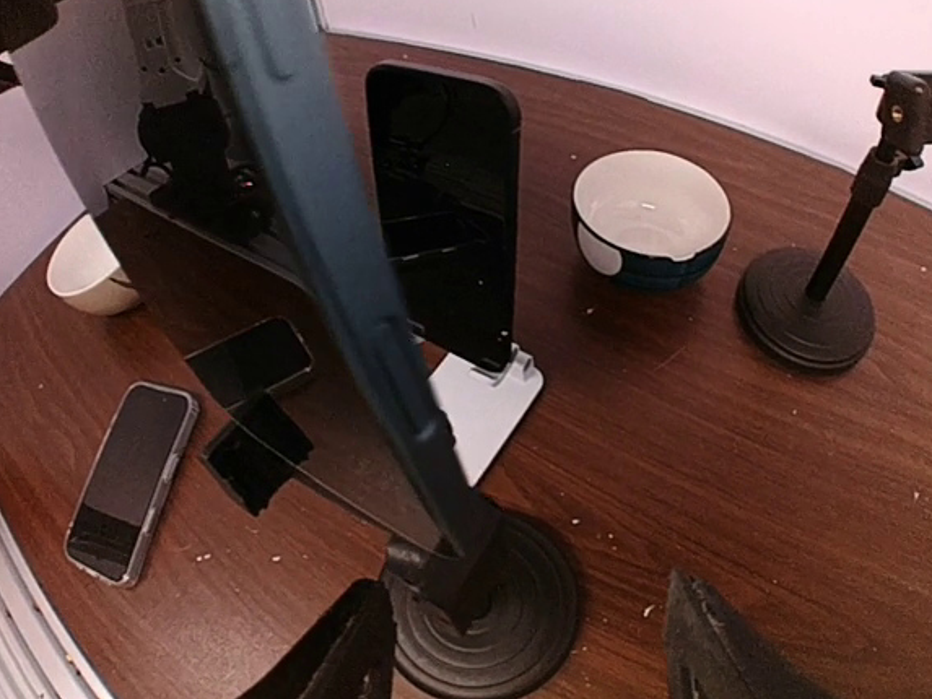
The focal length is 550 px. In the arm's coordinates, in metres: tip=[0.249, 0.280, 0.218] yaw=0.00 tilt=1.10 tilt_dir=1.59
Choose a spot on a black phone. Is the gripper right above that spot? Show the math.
Black phone: pixel (443, 127)
Where the gripper would land: (548, 659)
Error right in the image ≈ -0.030 m
Error up in the image ≈ 0.166 m
Image right, in the arm's axes = (cos(yaw), sin(yaw)) = (cos(0.00), sin(0.00)) = (1.000, 0.000)
Image up, in the arm's axes = (-sin(yaw), cos(yaw)) = (0.000, 1.000)
Move = error right * image right + error up * image up = -0.030 * (1.000, 0.000) + 0.166 * (0.000, 1.000) = (-0.030, 0.166) m
New position = tip + move = (0.249, 0.280) + (-0.030, 0.166) = (0.219, 0.446) m
Distance to move = sqrt((-0.030)^2 + 0.166^2) = 0.169 m
Lined up (within 0.02 m)? 0.169 >= 0.02, so no
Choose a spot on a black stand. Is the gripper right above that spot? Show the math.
Black stand: pixel (801, 306)
Where the gripper would land: (548, 659)
Error right in the image ≈ 0.190 m
Error up in the image ≈ 0.214 m
Image right, in the arm's axes = (cos(yaw), sin(yaw)) = (cos(0.00), sin(0.00)) = (1.000, 0.000)
Image up, in the arm's axes = (-sin(yaw), cos(yaw)) = (0.000, 1.000)
Move = error right * image right + error up * image up = 0.190 * (1.000, 0.000) + 0.214 * (0.000, 1.000) = (0.190, 0.214) m
New position = tip + move = (0.249, 0.280) + (0.190, 0.214) = (0.439, 0.494) m
Distance to move = sqrt(0.190^2 + 0.214^2) = 0.286 m
Lined up (within 0.02 m)? 0.286 >= 0.02, so no
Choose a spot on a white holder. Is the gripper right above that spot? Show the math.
White holder: pixel (483, 403)
Where the gripper would land: (548, 659)
Error right in the image ≈ -0.036 m
Error up in the image ≈ 0.157 m
Image right, in the arm's axes = (cos(yaw), sin(yaw)) = (cos(0.00), sin(0.00)) = (1.000, 0.000)
Image up, in the arm's axes = (-sin(yaw), cos(yaw)) = (0.000, 1.000)
Move = error right * image right + error up * image up = -0.036 * (1.000, 0.000) + 0.157 * (0.000, 1.000) = (-0.036, 0.157) m
New position = tip + move = (0.249, 0.280) + (-0.036, 0.157) = (0.213, 0.437) m
Distance to move = sqrt((-0.036)^2 + 0.157^2) = 0.161 m
Lined up (within 0.02 m)? 0.161 >= 0.02, so no
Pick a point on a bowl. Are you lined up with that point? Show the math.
Bowl: pixel (649, 210)
Where the gripper would land: (548, 659)
Error right in the image ≈ 0.090 m
Error up in the image ≈ 0.308 m
Image right, in the arm's axes = (cos(yaw), sin(yaw)) = (cos(0.00), sin(0.00)) = (1.000, 0.000)
Image up, in the arm's axes = (-sin(yaw), cos(yaw)) = (0.000, 1.000)
Move = error right * image right + error up * image up = 0.090 * (1.000, 0.000) + 0.308 * (0.000, 1.000) = (0.090, 0.308) m
New position = tip + move = (0.249, 0.280) + (0.090, 0.308) = (0.339, 0.588) m
Distance to move = sqrt(0.090^2 + 0.308^2) = 0.321 m
Lined up (within 0.02 m)? 0.321 >= 0.02, so no
